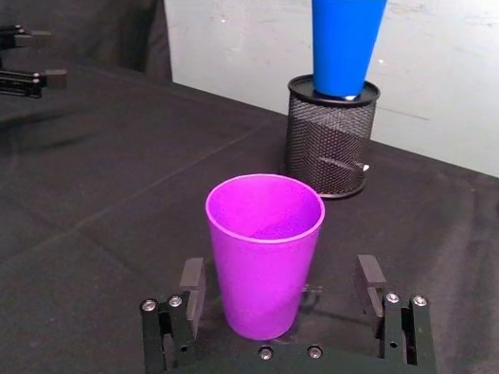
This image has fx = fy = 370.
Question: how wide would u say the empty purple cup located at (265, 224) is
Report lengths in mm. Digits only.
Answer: 52

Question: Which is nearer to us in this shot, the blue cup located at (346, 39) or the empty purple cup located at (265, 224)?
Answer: empty purple cup

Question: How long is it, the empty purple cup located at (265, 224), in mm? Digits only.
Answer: 94

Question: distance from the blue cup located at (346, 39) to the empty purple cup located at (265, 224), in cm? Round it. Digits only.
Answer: 17

